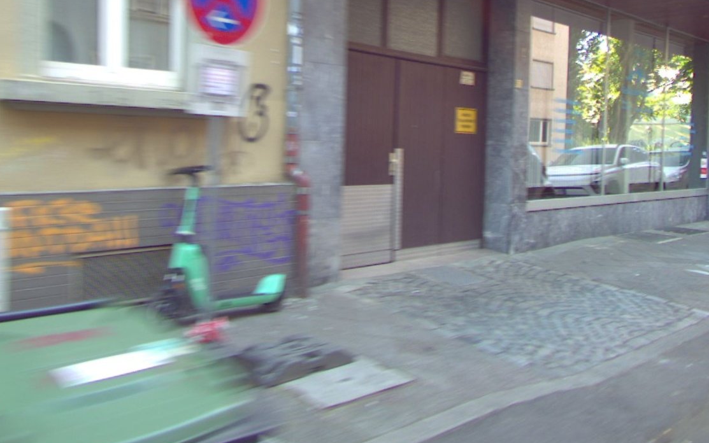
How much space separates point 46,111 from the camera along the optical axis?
13.4 ft

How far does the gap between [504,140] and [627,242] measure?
2604 mm

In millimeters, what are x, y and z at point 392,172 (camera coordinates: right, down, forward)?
(414, -525, 7090)

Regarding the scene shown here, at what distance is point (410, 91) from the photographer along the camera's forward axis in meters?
7.16

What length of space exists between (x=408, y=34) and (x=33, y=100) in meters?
4.31

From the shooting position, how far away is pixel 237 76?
5137mm

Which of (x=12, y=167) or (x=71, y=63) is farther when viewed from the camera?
(x=71, y=63)

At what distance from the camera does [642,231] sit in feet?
34.6

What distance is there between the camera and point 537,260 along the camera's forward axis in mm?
7958

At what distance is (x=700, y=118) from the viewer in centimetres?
1335

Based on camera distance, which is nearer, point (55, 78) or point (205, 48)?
point (55, 78)

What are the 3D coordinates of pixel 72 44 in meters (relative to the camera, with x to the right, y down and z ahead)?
(-2.21, -1.33, 4.65)

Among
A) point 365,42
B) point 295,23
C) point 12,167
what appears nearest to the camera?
point 12,167

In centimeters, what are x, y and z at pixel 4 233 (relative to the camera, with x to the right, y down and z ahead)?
(-223, 9, 384)

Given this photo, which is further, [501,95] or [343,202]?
[501,95]

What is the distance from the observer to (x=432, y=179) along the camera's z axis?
7.59m

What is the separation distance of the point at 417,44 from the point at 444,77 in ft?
1.91

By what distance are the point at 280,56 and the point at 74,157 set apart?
2019 mm

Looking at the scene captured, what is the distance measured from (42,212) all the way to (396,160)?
13.2ft

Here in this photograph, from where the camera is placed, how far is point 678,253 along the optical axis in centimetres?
873

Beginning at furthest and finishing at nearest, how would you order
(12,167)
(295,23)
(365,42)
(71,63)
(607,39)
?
(607,39) → (365,42) → (295,23) → (71,63) → (12,167)

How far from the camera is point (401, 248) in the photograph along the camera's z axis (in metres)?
7.31

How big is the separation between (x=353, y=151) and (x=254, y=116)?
1589mm
